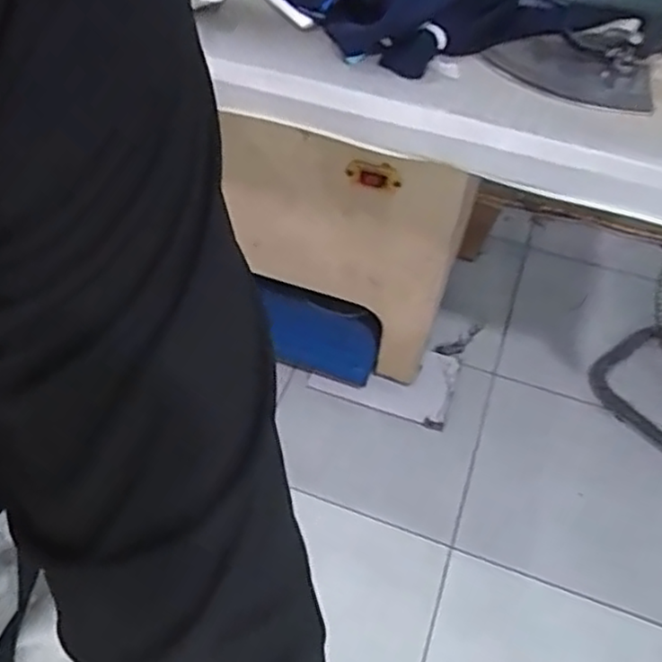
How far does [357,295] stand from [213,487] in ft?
3.860

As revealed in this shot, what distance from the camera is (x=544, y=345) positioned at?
5.386 ft

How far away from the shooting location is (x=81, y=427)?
0.185m

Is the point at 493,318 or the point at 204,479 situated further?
the point at 493,318

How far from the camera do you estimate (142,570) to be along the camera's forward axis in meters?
0.190

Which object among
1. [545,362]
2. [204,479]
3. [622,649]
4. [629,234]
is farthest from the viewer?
[629,234]

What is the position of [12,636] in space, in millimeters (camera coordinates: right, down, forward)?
(-201, 192, 435)

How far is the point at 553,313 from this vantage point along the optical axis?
5.570 feet

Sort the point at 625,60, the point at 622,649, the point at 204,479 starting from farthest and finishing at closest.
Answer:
the point at 622,649 > the point at 625,60 > the point at 204,479

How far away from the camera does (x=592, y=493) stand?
1.453m

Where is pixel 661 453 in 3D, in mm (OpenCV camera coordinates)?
(664, 245, 1499)

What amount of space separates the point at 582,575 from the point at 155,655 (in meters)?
1.288

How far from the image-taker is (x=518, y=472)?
1.471 m

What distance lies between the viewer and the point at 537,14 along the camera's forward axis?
84.6 cm

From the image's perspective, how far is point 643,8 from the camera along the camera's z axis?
0.802m

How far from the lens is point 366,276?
130.8 cm

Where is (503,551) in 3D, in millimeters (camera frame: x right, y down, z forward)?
(315, 406, 1352)

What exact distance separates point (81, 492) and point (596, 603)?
4.275 ft

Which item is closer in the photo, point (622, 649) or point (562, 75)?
point (562, 75)

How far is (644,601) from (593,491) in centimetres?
22.2

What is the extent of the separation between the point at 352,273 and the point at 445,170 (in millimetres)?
331

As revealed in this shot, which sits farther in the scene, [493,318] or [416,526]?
[493,318]

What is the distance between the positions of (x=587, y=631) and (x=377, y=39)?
103.2 cm
